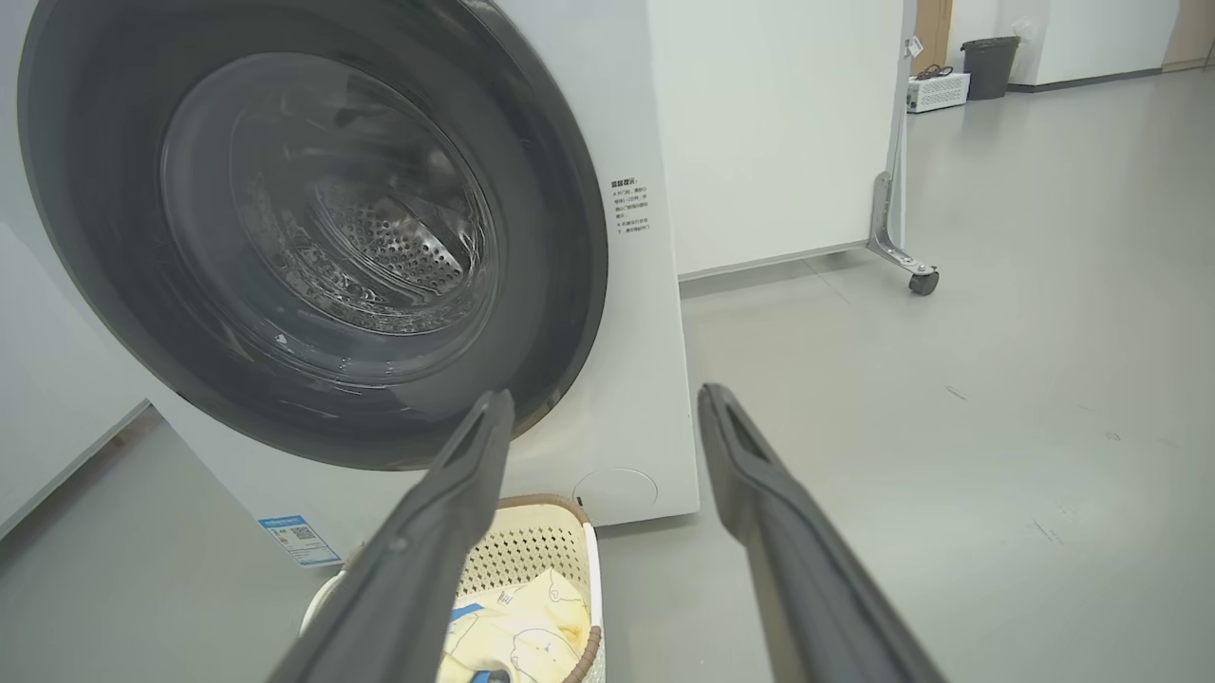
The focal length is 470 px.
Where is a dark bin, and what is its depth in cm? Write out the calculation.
Position in the image: (993, 50)
Endpoints: (963, 70), (1011, 66)
Apparent size = sqrt((1011 - 963)^2 + (70 - 66)^2) = 48 px
Physical size: about 26.4 cm
Depth = focal length * physical size / apparent size = 470 * 26.4 / 48 = 258.5 cm
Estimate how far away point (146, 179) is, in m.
0.373
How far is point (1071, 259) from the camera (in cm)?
101.7
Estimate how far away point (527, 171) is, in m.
0.360
